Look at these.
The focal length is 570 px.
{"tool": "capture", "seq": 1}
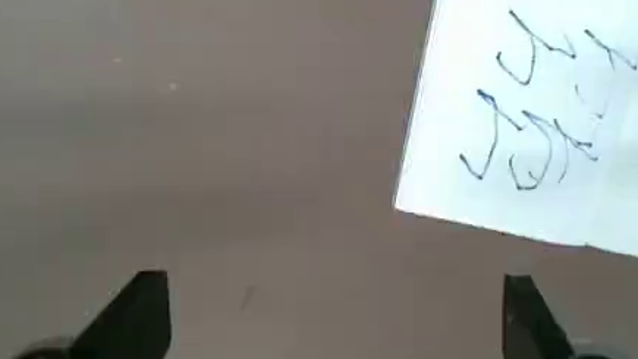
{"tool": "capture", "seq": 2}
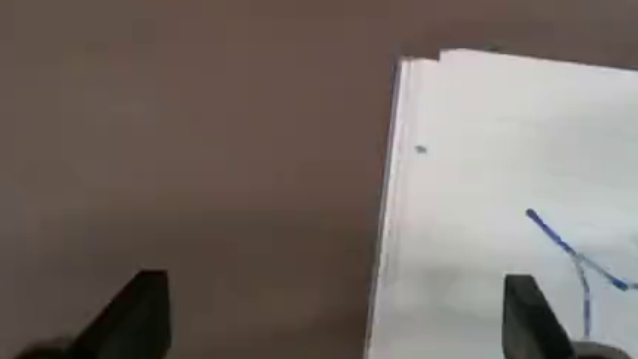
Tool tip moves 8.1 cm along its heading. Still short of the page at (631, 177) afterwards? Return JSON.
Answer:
{"answer": false}
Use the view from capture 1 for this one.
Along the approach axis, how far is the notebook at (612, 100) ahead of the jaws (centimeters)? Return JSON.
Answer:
{"answer_cm": 25.6}
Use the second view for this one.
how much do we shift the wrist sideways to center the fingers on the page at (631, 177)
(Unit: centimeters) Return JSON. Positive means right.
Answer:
{"right_cm": 10.1}
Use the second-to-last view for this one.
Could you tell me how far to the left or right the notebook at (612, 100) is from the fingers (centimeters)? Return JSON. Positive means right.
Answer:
{"right_cm": 17.7}
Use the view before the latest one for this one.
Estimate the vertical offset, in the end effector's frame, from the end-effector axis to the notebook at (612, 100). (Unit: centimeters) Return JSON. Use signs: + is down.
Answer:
{"down_cm": -1.7}
